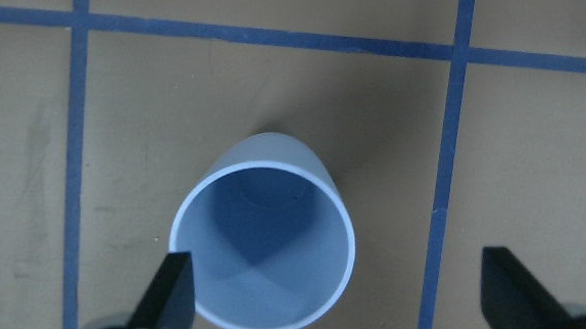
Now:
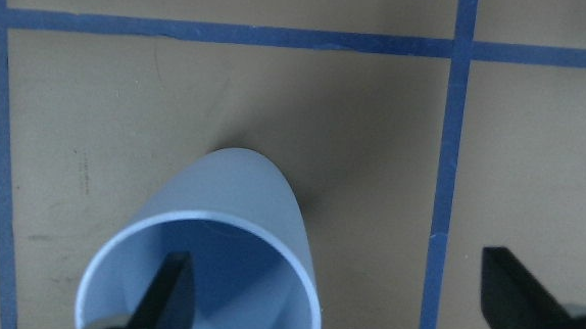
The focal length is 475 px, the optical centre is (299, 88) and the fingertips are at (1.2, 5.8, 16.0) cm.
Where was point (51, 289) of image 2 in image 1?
[109, 254]
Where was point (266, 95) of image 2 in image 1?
[299, 89]
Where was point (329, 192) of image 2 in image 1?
[347, 172]
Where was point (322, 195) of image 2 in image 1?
[341, 174]
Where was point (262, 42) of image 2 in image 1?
[298, 45]
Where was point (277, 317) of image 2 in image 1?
[308, 271]
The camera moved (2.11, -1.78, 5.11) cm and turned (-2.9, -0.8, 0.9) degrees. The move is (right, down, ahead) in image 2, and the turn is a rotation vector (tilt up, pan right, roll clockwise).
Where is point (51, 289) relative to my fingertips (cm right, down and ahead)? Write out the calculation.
Same point in image 1: (109, 254)
Lens distortion: small
With the camera's turn undone = (109, 254) rotated by (2.9, 0.8, -0.9) degrees = (122, 229)
Parallax in x = 122 - 51 = 71 px
Pixels from centre = 122 - 299 = -177 px
Depth = (focal length * move right - pixels from centre * move ahead) / parallax = (475 * 2.11 - (-177) * 5.11) / 71 = (1002.25 - (-904.47)) / 71 = 1906.72 / 71 = 26.9 cm
Right of the camera = (x - centre x) * depth / focal length = (51 - 299) * 26.9 / 475 = -14.0 cm
Down from the camera = (y - centre y) * depth / focal length = (289 - 88) * 26.9 / 475 = 11.4 cm
Offset = (right, down, depth) - fingertips = (-14.0, 11.4, 26.9) - (1.2, 5.8, 16.0) = (-15.2, 5.6, 10.9) cm
Between the fingers? no
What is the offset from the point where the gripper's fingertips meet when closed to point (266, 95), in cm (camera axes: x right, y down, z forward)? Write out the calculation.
Same point in image 1: (299, 89)
Lens distortion: small
With the camera's turn undone = (299, 89) rotated by (2.9, 0.8, -0.9) degrees = (305, 65)
Parallax in x = 305 - 266 = 39 px
Pixels from centre = 305 - 299 = 6 px
Depth = (focal length * move right - pixels from centre * move ahead) / parallax = (475 * 2.11 - 6 * 5.11) / 39 = (1002.25 - 30.66) / 39 = 971.59 / 39 = 24.9 cm
Right of the camera = (x - centre x) * depth / focal length = (266 - 299) * 24.9 / 475 = -1.7 cm
Down from the camera = (y - centre y) * depth / focal length = (95 - 88) * 24.9 / 475 = 0.4 cm
Offset = (right, down, depth) - fingertips = (-1.7, 0.4, 24.9) - (1.2, 5.8, 16.0) = (-2.9, -5.4, 8.9) cm
Between the fingers? no
